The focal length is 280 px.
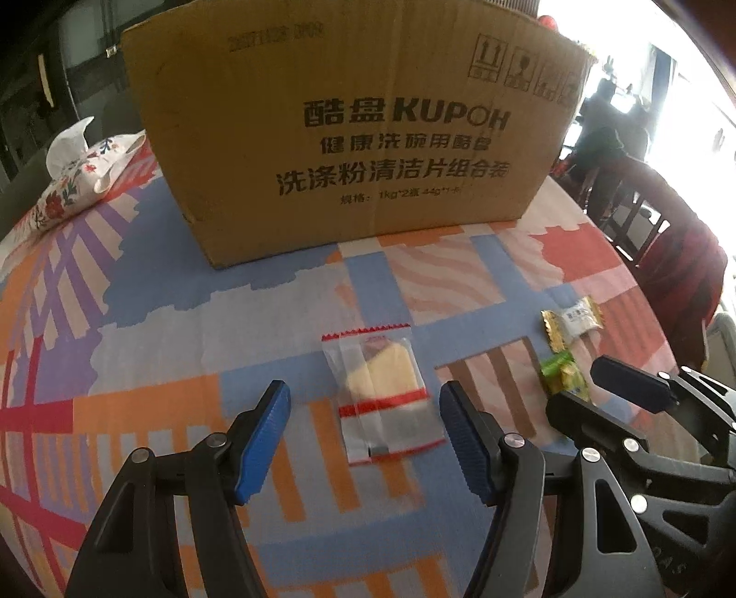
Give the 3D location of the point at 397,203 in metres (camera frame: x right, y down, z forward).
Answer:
(0.019, -0.062, 0.150)

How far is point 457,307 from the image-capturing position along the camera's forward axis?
5.90 inches

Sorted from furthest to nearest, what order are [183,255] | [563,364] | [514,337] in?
[183,255], [514,337], [563,364]

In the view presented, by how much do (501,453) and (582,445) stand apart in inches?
1.81

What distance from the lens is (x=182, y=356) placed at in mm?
128

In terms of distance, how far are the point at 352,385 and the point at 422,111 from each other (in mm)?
123

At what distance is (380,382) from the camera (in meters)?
0.117

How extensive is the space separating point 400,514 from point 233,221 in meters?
0.158

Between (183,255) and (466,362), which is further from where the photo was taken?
(183,255)

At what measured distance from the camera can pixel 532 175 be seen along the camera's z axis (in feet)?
0.481

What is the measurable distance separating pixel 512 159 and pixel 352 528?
20.7 cm

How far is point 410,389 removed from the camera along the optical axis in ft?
0.385

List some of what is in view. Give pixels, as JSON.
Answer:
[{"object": "clear packet", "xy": [382, 394]}]

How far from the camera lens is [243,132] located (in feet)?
0.289

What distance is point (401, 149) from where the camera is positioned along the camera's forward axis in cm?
11.7

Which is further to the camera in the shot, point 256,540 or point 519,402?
point 519,402

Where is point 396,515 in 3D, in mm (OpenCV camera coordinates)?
(13, 86, 97)

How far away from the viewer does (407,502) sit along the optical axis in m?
0.100
